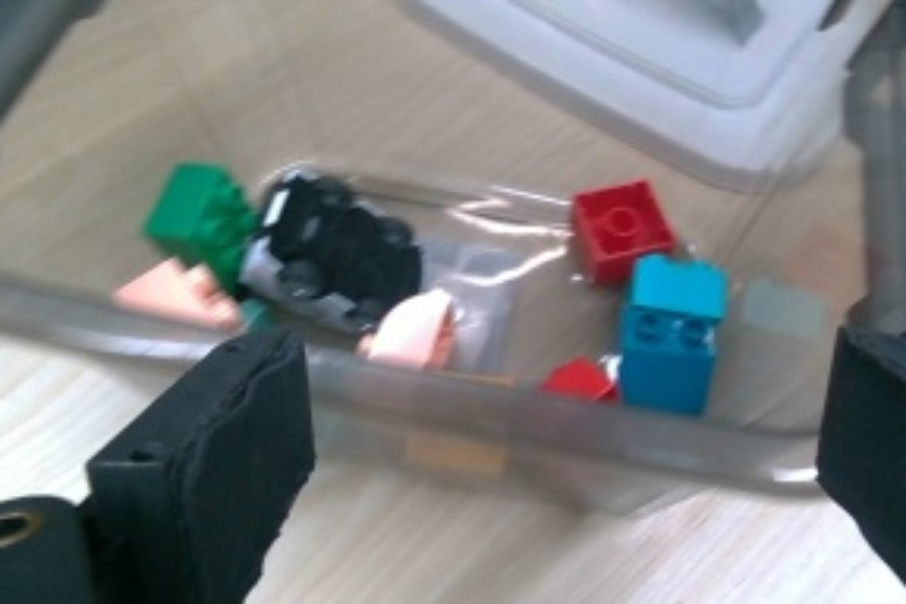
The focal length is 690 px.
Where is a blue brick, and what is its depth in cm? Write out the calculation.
Pixel: (665, 372)
Opposite edges: (625, 354), (712, 368)
Apparent size = √((712 - 625)² + (368 - 354)²) = 88 px
True size ≈ 3.0 cm
Depth = focal length × true size / apparent size = 690 × 3.0 / 88 = 23.5 cm
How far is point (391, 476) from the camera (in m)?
0.246
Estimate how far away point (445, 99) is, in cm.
32.6
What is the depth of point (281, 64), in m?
0.279
